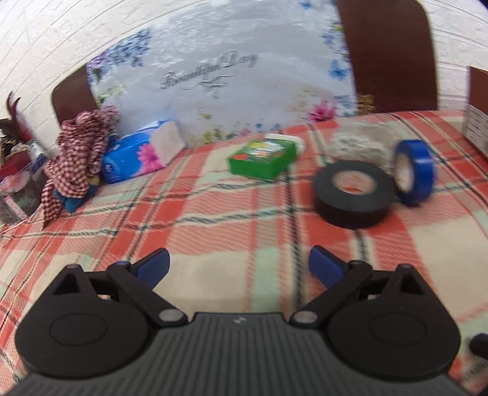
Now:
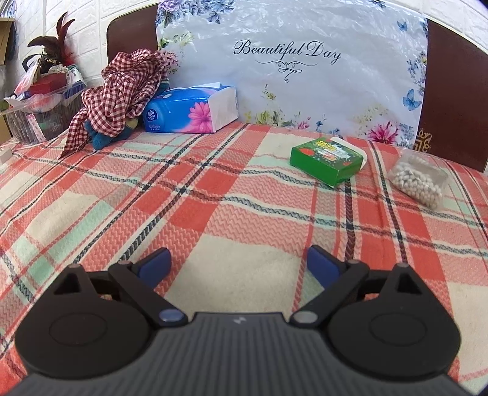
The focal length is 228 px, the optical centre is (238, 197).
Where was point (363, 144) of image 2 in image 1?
[301, 129]
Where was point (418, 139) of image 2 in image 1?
[359, 104]
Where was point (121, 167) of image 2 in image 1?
[93, 221]
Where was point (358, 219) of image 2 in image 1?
[300, 202]
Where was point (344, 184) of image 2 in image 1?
[282, 174]
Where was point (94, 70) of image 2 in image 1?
[51, 140]
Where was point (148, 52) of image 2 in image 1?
[88, 114]
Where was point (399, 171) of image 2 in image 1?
[335, 143]
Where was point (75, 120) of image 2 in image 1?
[45, 192]
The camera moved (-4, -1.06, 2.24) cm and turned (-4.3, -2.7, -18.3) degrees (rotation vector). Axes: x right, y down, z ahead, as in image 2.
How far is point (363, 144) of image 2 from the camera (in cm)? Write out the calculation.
Same point in image 1: (301, 129)
Lens distortion: too large to triangulate
Depth by eye: about 29.1 cm
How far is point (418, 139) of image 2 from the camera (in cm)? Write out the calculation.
Same point in image 1: (359, 104)
Lens distortion: too large to triangulate
Depth by eye: about 29.1 cm
